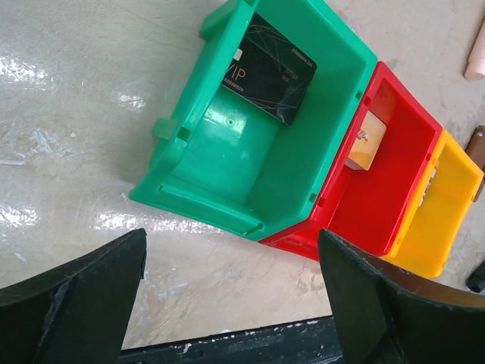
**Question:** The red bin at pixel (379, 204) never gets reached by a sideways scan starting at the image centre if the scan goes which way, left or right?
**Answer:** left

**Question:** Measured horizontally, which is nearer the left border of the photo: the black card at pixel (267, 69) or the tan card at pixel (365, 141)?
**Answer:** the black card

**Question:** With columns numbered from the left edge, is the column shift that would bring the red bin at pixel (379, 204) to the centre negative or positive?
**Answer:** negative

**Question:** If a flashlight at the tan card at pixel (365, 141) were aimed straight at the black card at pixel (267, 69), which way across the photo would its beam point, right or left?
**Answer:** left

